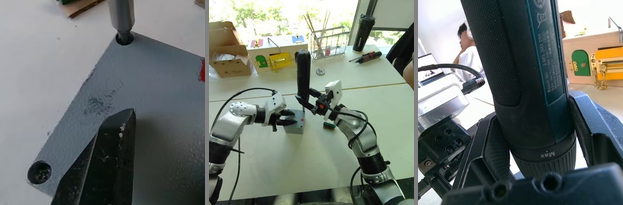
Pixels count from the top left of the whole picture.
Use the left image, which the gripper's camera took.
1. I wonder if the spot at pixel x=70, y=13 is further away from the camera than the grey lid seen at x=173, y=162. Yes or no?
Yes.
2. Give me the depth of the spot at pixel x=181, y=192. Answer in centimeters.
9.1 centimeters.
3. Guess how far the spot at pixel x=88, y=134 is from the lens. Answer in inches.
4.0 inches.
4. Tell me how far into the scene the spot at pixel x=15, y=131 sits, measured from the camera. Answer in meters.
0.159 meters.
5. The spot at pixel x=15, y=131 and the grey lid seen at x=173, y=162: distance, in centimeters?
9.4 centimeters.
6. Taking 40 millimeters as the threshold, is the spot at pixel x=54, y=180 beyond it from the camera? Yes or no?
Yes.
